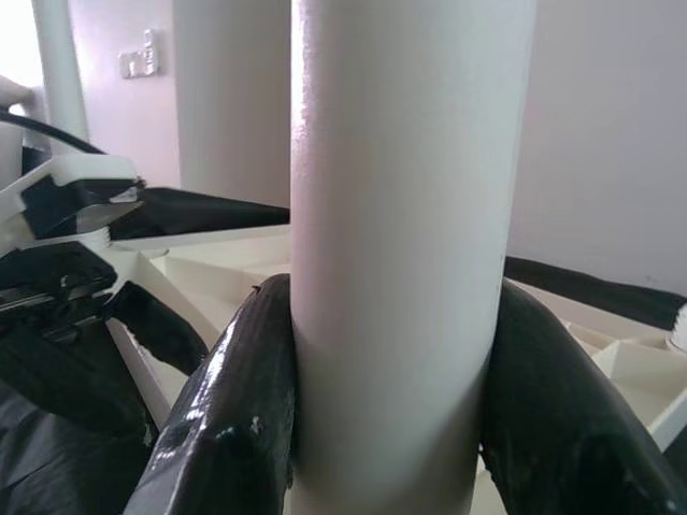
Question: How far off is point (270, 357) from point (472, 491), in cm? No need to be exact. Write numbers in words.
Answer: five centimetres

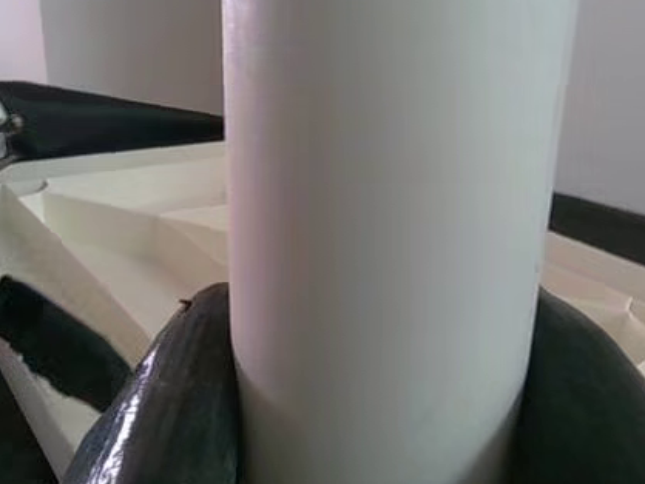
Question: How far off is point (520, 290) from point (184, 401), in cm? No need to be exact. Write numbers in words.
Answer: four centimetres

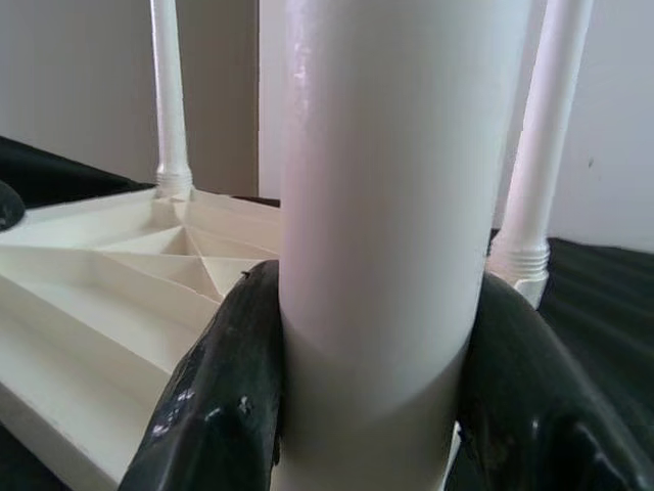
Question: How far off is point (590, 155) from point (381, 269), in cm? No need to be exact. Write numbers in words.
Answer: fifty-eight centimetres

